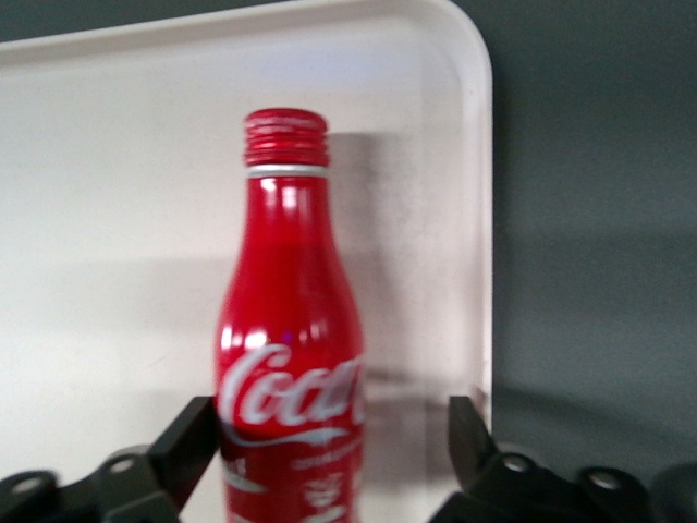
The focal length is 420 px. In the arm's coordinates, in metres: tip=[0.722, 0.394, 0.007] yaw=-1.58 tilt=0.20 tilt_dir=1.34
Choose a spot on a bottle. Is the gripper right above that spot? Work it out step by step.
Bottle: at (288, 361)
Spot straight below the gripper: (327, 406)
Gap right in the picture ≈ -0.006 m
Gap up in the picture ≈ 0.024 m
Picture right, in the arm's axes = (cos(yaw), sin(yaw)) = (cos(-1.58), sin(-1.58)) = (-0.009, -1.000)
Picture up, in the arm's axes = (-sin(yaw), cos(yaw)) = (1.000, -0.009)
Move = gap right × picture right + gap up × picture up = -0.006 × (-0.009, -1.000) + 0.024 × (1.000, -0.009) = (0.024, 0.006) m
Target = tip + move = (0.722, 0.394) + (0.024, 0.006) = (0.746, 0.400) m
Distance to move = √(0.024² + 0.006²) = 0.025 m
Lined up (within 0.02 m)? 0.025 ≥ 0.02, so no
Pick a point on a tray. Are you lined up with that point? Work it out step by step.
Tray: at (109, 163)
Spot straight below the gripper: (327, 406)
Gap right in the picture ≈ -0.117 m
Gap up in the picture ≈ 0.099 m
Picture right, in the arm's axes = (cos(yaw), sin(yaw)) = (cos(-1.58), sin(-1.58)) = (-0.009, -1.000)
Picture up, in the arm's axes = (-sin(yaw), cos(yaw)) = (1.000, -0.009)
Move = gap right × picture right + gap up × picture up = -0.117 × (-0.009, -1.000) + 0.099 × (1.000, -0.009) = (0.100, 0.116) m
Target = tip + move = (0.722, 0.394) + (0.100, 0.116) = (0.822, 0.510) m
Distance to move = √(0.100² + 0.116²) = 0.153 m
Lined up (within 0.02 m)? 0.153 ≥ 0.02, so no
